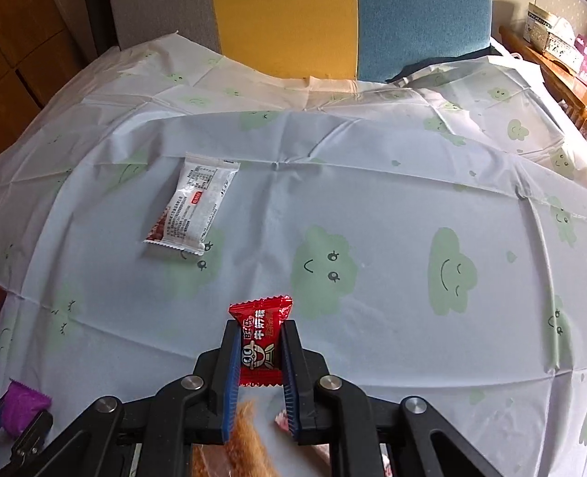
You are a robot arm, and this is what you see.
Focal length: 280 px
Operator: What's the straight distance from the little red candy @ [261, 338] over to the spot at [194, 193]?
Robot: 14.9 cm.
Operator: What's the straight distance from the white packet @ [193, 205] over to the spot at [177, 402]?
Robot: 16.8 cm.
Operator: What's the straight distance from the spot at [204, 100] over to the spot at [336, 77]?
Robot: 40.2 cm.
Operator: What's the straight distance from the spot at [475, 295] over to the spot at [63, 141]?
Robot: 56.5 cm.
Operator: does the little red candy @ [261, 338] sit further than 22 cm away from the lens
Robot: No.
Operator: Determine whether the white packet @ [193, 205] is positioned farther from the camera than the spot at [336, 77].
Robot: No.
